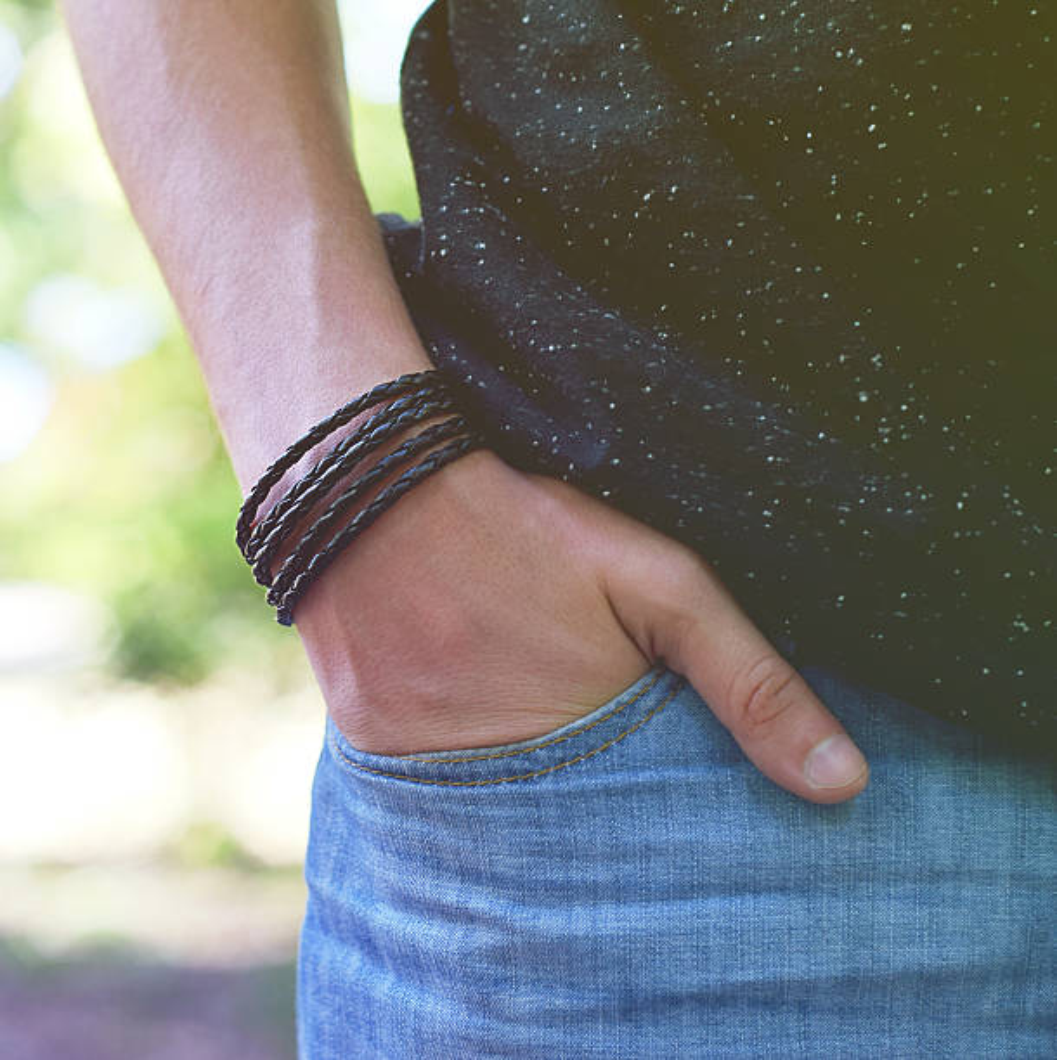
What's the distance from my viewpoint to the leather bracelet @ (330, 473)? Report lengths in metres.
0.414 metres.
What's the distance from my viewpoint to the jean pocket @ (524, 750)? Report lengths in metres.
0.412 metres.
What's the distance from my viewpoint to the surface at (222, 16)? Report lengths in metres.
0.451 metres.
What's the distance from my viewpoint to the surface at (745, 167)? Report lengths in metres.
0.408 metres.
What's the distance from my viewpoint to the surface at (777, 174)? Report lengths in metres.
0.404 metres.
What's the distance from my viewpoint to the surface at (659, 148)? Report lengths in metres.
0.410 metres.
